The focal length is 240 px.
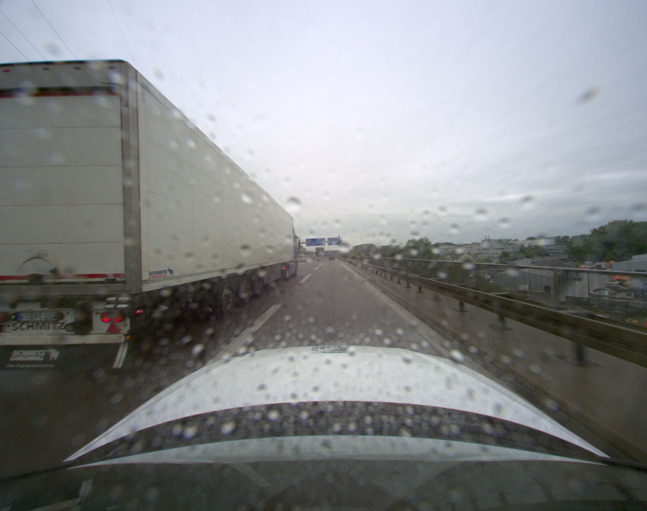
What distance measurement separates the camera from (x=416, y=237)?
66.2 meters

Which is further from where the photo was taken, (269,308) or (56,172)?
(269,308)

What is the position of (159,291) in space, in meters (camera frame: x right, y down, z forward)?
(-2.38, 0.53, 3.41)

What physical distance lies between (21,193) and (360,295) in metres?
7.53

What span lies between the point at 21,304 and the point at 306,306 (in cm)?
532

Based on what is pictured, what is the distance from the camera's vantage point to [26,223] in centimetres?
203

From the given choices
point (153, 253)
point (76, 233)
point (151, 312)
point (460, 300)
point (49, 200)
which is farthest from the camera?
point (460, 300)

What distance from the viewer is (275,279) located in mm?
12563

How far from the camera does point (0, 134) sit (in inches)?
75.7

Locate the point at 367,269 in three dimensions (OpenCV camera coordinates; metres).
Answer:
(3.15, 1.22, 19.47)

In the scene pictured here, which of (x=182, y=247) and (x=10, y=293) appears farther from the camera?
(x=182, y=247)

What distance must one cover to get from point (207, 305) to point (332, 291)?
518cm

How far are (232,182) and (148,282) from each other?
146 inches

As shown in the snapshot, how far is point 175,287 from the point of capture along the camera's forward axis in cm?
396

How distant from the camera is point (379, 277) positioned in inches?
528

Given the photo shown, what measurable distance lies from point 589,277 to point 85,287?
21.7ft

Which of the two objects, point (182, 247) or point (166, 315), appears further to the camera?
point (182, 247)

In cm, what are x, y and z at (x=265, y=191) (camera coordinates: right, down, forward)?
(-243, -242, 940)

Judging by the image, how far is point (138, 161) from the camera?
3.11m

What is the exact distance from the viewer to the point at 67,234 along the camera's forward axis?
7.52 ft

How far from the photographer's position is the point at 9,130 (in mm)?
1935

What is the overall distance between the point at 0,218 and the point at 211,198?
329cm

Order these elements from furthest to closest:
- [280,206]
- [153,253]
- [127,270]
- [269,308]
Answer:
[280,206]
[269,308]
[153,253]
[127,270]
